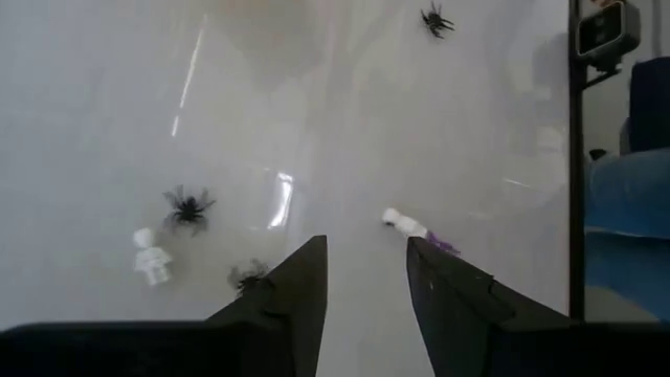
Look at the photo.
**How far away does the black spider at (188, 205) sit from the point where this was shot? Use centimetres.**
22.0

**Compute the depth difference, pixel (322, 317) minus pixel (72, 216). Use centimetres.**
-10.7

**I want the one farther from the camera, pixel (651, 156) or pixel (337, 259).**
pixel (651, 156)

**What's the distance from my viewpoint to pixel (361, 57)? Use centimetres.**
27.7

